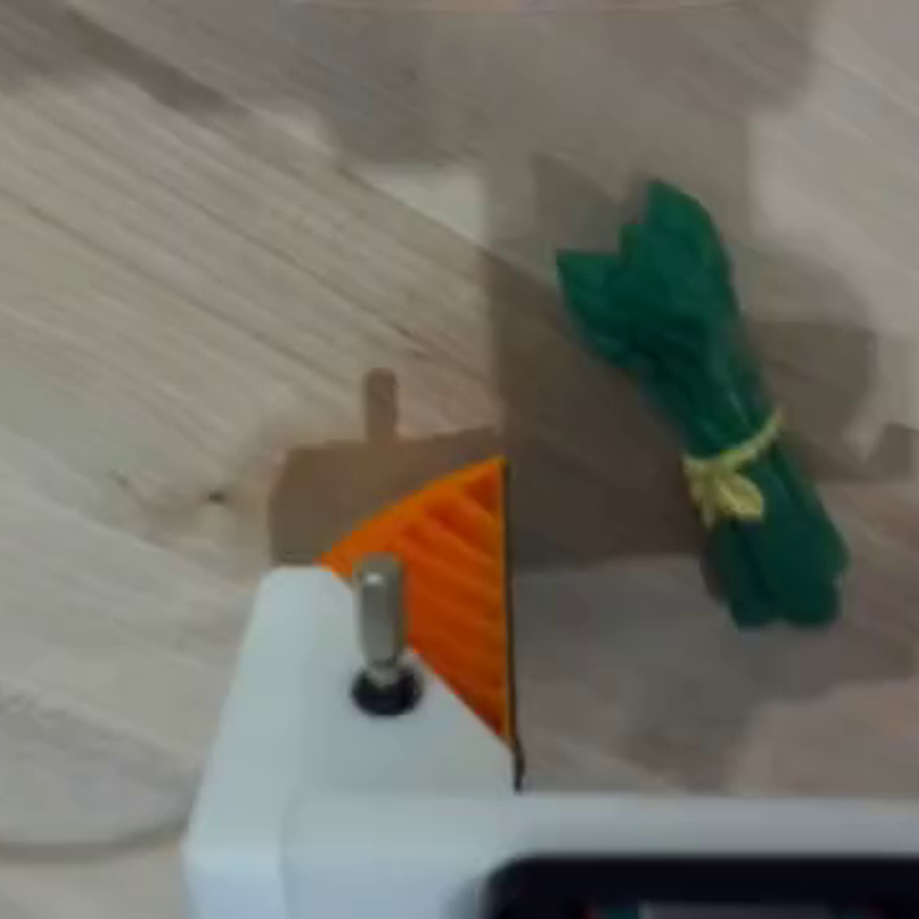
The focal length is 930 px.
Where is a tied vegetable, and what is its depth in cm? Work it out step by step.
Position in the image: (708, 435)
Endpoints: (622, 230), (818, 623)
Size in the image = sqrt((818 - 622)^2 + (623 - 230)^2) = 439 px
Physical size ≈ 9.6 cm
Distance from the camera = focal length * physical size / size in the image = 930 * 9.6 / 439 = 20.3 cm
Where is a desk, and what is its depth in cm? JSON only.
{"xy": [6, 384], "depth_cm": 19.3}
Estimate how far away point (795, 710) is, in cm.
24.1
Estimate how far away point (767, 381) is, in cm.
21.4
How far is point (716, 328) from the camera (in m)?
0.186
